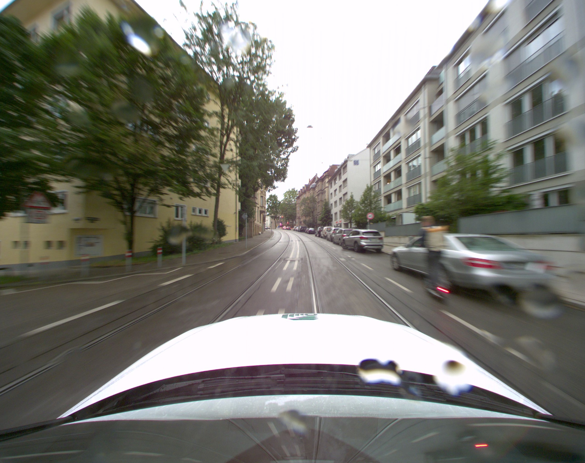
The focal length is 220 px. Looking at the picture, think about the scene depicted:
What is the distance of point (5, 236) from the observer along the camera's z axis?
51.0 ft

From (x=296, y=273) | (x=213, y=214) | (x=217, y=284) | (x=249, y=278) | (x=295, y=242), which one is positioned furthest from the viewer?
(x=295, y=242)

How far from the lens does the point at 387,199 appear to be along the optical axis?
30.7 metres

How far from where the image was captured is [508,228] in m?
8.49

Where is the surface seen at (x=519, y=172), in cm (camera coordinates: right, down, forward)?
(1263, -322, 1238)

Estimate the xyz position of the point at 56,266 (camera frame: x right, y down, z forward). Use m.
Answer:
(-14.55, 2.18, 13.29)

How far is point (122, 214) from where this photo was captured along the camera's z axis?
14.4 m

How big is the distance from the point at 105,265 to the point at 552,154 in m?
23.7

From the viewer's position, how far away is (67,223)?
1293 centimetres

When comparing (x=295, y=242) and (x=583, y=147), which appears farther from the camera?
(x=295, y=242)

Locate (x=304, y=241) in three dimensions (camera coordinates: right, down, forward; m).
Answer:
(0.94, 1.35, 25.94)

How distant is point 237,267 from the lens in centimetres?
921

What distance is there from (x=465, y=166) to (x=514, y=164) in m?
5.36

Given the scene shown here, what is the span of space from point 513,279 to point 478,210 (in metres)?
9.14

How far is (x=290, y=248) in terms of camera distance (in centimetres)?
1847

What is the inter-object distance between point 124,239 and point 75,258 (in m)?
2.49

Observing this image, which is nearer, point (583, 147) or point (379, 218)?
point (583, 147)

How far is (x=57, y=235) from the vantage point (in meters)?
13.3

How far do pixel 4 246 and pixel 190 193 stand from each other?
1397cm

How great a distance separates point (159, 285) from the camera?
646 cm

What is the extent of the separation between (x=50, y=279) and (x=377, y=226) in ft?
74.5

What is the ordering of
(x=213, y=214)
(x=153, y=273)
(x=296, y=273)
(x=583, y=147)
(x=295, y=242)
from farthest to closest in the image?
1. (x=295, y=242)
2. (x=213, y=214)
3. (x=583, y=147)
4. (x=153, y=273)
5. (x=296, y=273)

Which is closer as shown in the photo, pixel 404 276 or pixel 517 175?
pixel 404 276
